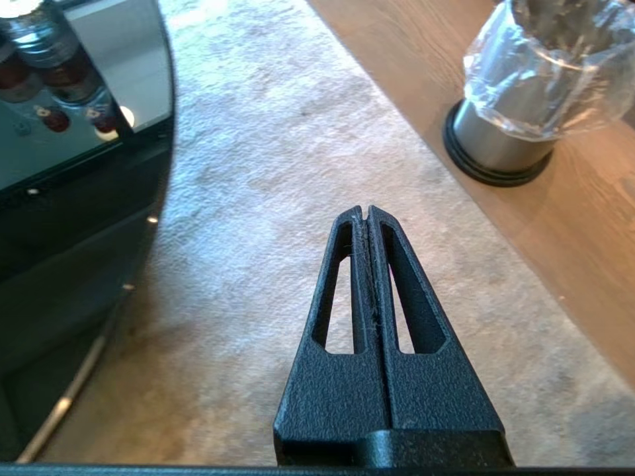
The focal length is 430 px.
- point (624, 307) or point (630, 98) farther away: point (624, 307)
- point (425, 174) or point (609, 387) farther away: point (425, 174)
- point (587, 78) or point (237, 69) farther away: point (237, 69)
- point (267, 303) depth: 29.6 inches
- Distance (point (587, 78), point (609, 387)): 19.7 inches
